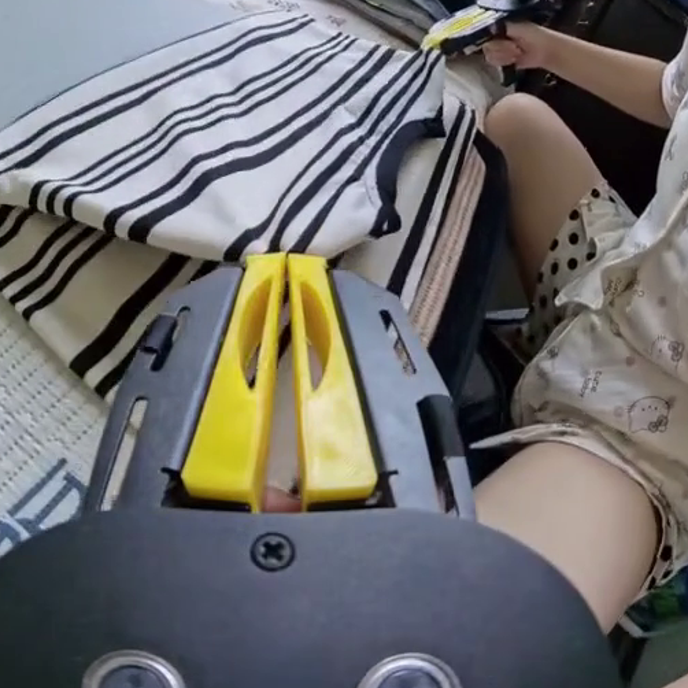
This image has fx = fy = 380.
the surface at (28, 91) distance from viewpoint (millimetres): 294
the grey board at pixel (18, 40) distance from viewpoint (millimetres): 325
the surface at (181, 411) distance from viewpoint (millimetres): 74
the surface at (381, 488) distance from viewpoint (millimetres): 71
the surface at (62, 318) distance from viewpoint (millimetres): 234
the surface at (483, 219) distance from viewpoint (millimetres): 461
